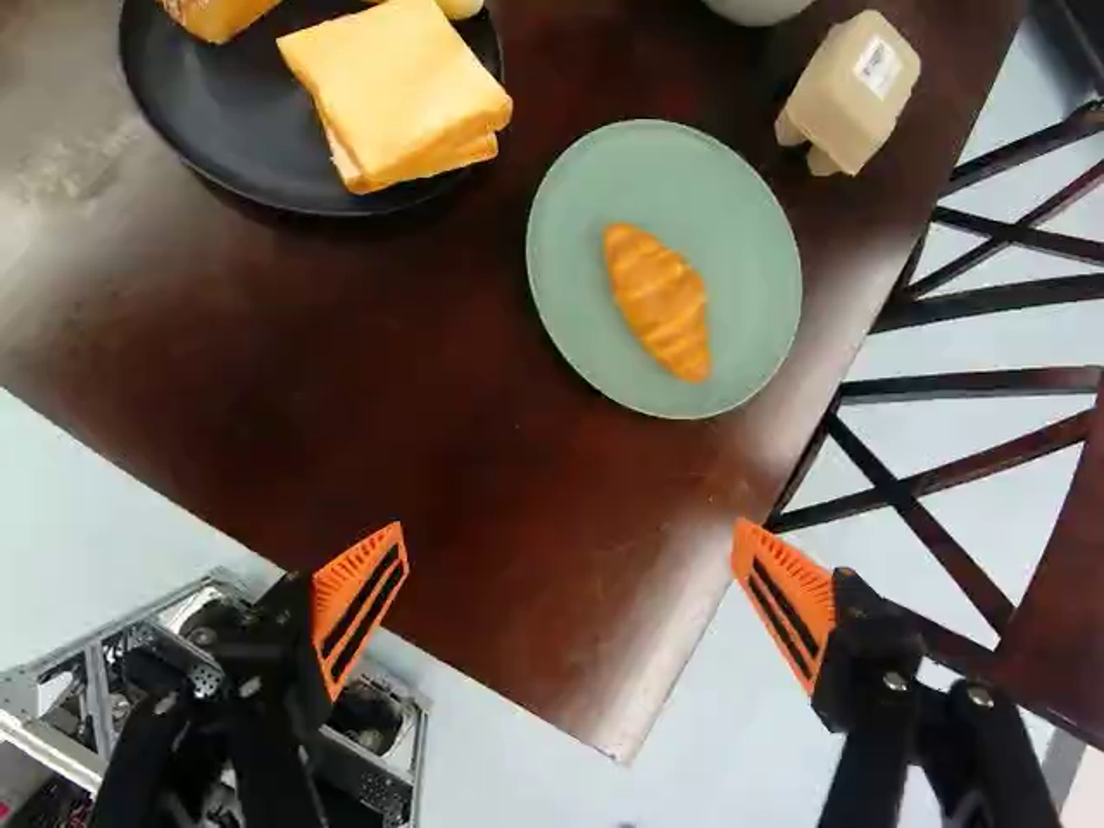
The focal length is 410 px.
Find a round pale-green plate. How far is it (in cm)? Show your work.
Location: (578, 287)
Edge pixels: (663, 121), (663, 418)
Apparent size = 418 − 121 = 297 px
Actual size ≈ 25.5 cm
Distance from the camera = focal length × actual size / apparent size = 410 × 25.5 / 297 = 35.2 cm
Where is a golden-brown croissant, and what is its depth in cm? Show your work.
Location: (656, 301)
Edge pixels: (648, 233), (671, 373)
Apparent size = √((671 − 648)² + (373 − 233)²) = 142 px
Actual size ≈ 11.0 cm
Distance from the camera = focal length × actual size / apparent size = 410 × 11.0 / 142 = 31.8 cm
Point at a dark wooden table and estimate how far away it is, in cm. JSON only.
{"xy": [468, 430], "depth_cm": 31.1}
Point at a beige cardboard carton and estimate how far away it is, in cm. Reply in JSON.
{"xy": [844, 100], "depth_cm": 34.6}
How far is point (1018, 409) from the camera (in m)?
1.576
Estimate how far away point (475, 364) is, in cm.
31.5
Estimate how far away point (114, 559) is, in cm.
80.9
